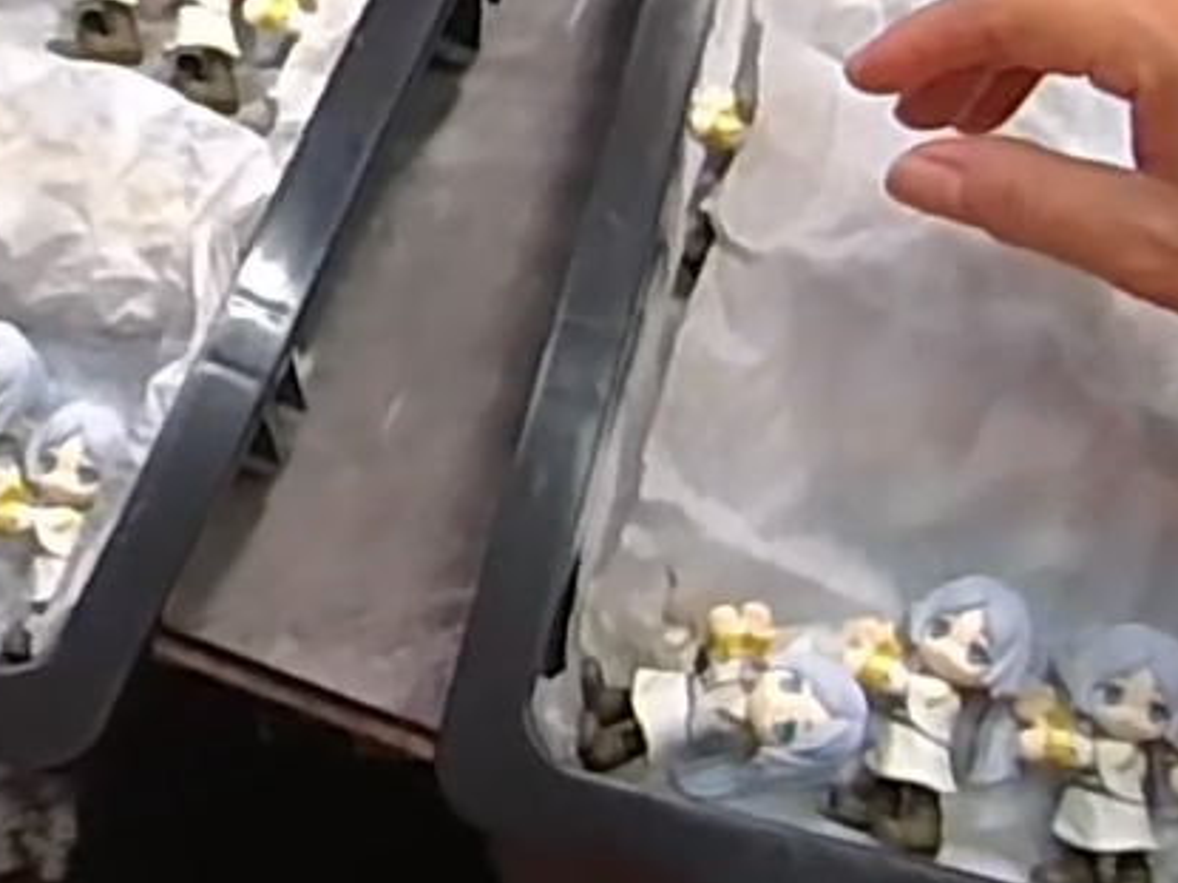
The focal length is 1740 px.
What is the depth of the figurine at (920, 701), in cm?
39.8
